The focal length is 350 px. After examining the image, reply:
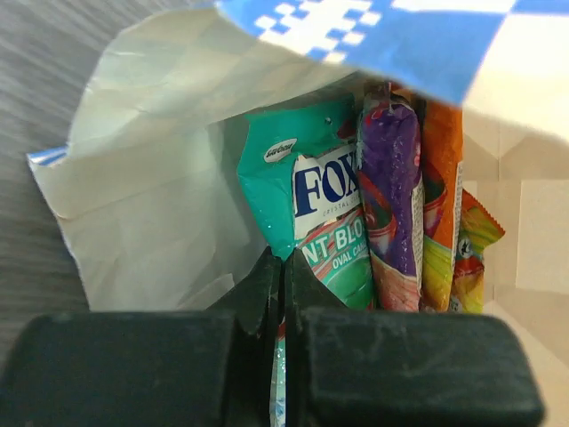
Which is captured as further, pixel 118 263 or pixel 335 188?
pixel 335 188

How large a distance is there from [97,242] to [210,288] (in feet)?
0.146

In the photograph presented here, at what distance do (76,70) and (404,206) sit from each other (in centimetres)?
11.1

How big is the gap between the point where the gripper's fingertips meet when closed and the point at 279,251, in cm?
2.4

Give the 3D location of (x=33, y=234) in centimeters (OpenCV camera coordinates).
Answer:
(-6.1, 0.5, 8.3)

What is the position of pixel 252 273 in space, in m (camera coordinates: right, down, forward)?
(-0.010, 0.019, 0.111)

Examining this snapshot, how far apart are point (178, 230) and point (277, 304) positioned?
0.042 metres

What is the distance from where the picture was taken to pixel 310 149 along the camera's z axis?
0.129 m

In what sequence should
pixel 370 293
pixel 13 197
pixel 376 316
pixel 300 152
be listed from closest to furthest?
1. pixel 376 316
2. pixel 13 197
3. pixel 300 152
4. pixel 370 293

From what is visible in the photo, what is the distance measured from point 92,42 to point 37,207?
0.151ft

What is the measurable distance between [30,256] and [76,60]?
0.167 feet

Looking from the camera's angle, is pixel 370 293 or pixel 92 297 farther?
pixel 370 293

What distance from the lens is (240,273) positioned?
140 millimetres

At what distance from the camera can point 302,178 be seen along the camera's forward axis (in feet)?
0.406

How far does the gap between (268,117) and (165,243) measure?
54mm

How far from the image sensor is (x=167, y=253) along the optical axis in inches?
4.38

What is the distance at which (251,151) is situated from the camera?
12.0 cm

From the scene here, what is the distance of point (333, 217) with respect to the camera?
5.37 inches

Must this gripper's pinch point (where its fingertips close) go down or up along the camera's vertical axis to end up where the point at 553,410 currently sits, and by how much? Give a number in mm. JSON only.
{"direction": "down", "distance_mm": 121}

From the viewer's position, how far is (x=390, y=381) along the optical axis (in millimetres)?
31

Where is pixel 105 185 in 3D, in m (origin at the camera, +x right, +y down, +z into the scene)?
(-0.049, -0.008, 0.094)

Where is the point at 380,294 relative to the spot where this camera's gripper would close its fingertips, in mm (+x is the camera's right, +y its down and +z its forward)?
(45, 19, 5)

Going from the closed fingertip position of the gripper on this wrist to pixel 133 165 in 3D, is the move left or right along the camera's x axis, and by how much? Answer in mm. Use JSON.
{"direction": "left", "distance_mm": 41}

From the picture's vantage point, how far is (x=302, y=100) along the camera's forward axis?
0.437 ft

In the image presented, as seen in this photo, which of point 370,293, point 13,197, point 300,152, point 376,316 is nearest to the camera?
point 376,316

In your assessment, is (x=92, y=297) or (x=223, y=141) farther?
(x=223, y=141)

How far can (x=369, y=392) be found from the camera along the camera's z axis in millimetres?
30
